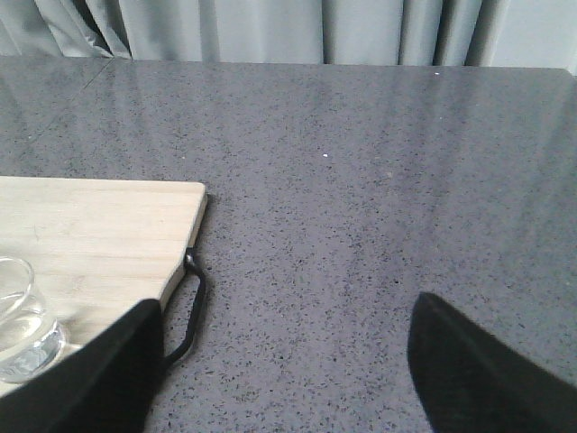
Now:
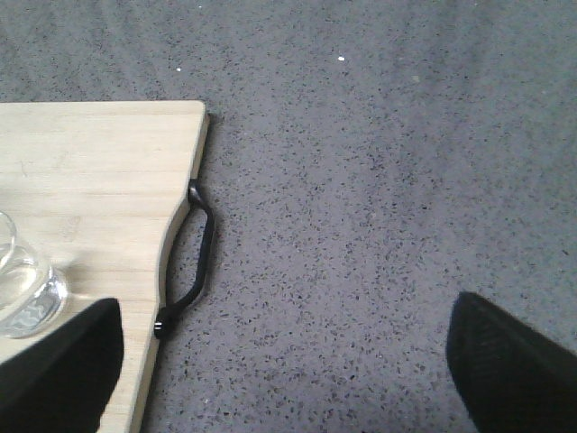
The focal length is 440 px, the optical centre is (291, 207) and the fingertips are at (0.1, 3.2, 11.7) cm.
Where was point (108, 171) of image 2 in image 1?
[113, 238]
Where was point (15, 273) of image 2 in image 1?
[20, 321]
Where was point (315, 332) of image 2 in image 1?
[295, 390]
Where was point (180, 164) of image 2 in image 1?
[179, 234]
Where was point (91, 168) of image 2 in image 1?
[98, 234]
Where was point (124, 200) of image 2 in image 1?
[126, 263]
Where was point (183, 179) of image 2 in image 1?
[181, 246]
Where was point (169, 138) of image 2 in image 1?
[170, 212]
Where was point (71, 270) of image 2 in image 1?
[71, 323]
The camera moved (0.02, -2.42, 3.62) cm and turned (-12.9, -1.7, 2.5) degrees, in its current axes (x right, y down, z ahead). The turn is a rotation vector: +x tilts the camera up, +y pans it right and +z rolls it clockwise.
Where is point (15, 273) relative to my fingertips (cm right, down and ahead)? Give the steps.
Same point in image 1: (20, 321)
Lens distortion: small
With the camera's turn undone = (20, 321) rotated by (12.9, 1.7, -2.5) degrees = (49, 229)
Disparity in y = 229 - 273 = -44 px
Pixels from centre = 229 - 207 = 22 px
Depth = (focal length · move down - pixels from centre · move ahead) / disparity = (440 · (-2.42) - 22 · 3.62) / (-44) = (-1064.8 - 79.64) / (-44) = -1144.44 / (-44) = 26.0 cm
Right of the camera = (x - centre x) · depth / focal length = (15 - 291) · 26.0 / 440 = -16.3 cm
Down from the camera = (y - centre y) · depth / focal length = (273 - 207) · 26.0 / 440 = 3.9 cm
From the fingertips = (right, down, depth) - fingertips = (-16.3, 3.9, 26.0) - (0.1, 3.2, 11.7) = (-16.4, 0.7, 14.3) cm
Would closing now pinch that exact spot? no
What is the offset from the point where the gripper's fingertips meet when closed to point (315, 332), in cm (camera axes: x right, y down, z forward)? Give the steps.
Same point in image 1: (295, 390)
Lens distortion: small
With the camera's turn undone = (295, 390) rotated by (12.9, 1.7, -2.5) degrees = (313, 282)
Disparity in y = 282 - 332 = -50 px
Pixels from centre = 282 - 207 = 75 px
Depth = (focal length · move down - pixels from centre · move ahead) / disparity = (440 · (-2.42) - 75 · 3.62) / (-50) = (-1064.8 - 271.5) / (-50) = -1336.3 / (-50) = 26.7 cm
Right of the camera = (x - centre x) · depth / focal length = (315 - 291) · 26.7 / 440 = 1.5 cm
Down from the camera = (y - centre y) · depth / focal length = (332 - 207) · 26.7 / 440 = 7.6 cm
From the fingertips = (right, down, depth) - fingertips = (1.5, 7.6, 26.7) - (0.1, 3.2, 11.7) = (1.4, 4.4, 15.0) cm
Would closing now pinch that exact spot? no
